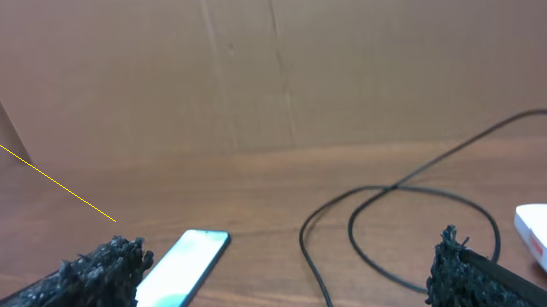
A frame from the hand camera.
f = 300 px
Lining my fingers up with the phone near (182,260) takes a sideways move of 139 mm left.
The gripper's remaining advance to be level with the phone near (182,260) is 215 mm.
